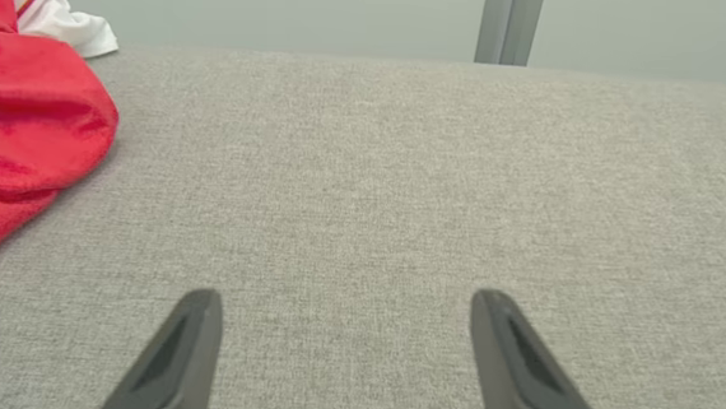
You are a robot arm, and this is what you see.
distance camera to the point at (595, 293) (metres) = 0.241
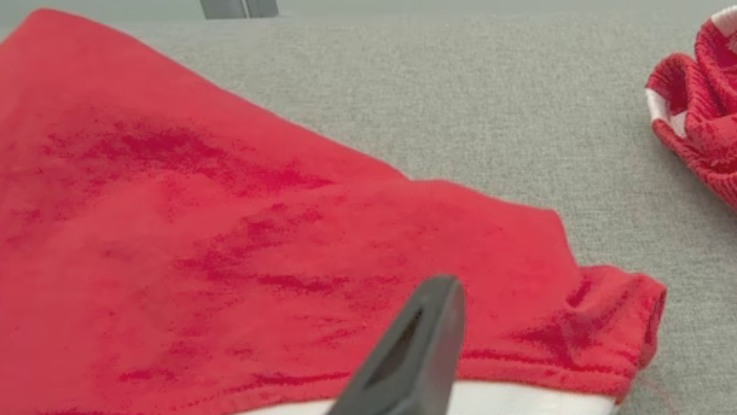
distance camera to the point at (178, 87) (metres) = 0.254
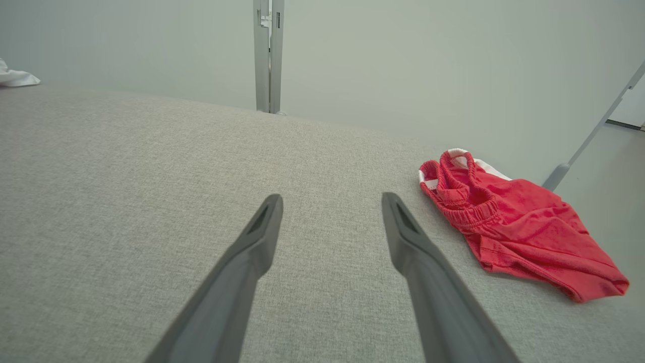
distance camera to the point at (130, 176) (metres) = 0.245
